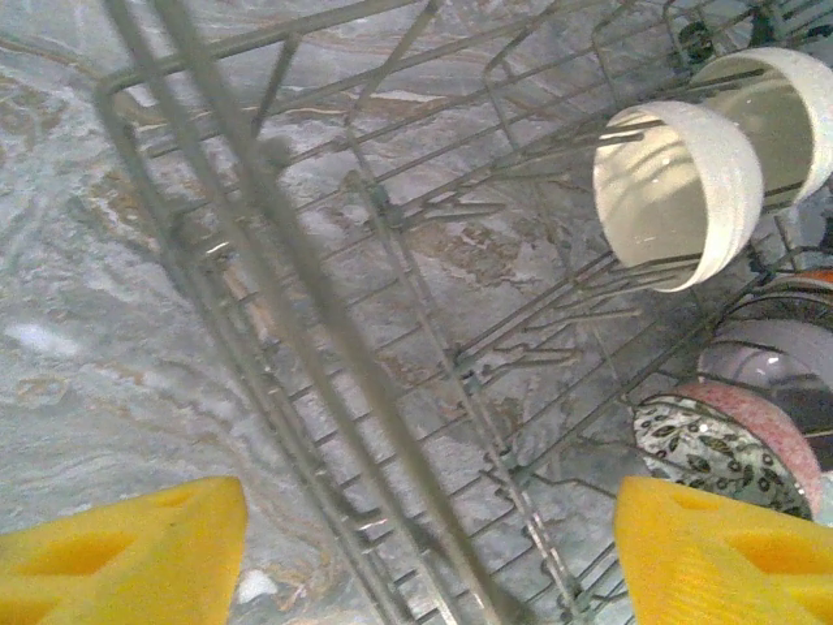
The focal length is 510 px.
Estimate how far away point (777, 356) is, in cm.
33.1
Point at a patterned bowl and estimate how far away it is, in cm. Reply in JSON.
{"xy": [693, 443], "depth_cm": 33.1}
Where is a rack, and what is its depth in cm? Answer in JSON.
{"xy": [406, 376], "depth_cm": 34.5}
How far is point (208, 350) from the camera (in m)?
0.295
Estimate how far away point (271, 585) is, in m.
0.300
